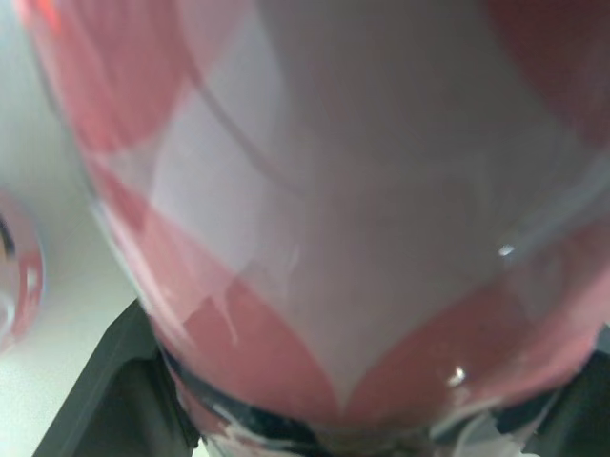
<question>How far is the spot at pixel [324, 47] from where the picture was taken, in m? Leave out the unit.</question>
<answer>0.070</answer>
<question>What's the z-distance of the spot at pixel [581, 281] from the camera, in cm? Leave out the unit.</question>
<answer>7.9</answer>
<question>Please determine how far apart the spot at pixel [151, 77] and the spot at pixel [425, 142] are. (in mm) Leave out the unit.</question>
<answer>62</answer>
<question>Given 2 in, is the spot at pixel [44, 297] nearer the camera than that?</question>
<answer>No</answer>
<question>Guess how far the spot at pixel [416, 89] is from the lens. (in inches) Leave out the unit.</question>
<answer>2.8</answer>
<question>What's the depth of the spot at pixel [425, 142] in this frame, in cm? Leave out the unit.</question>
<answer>7.2</answer>
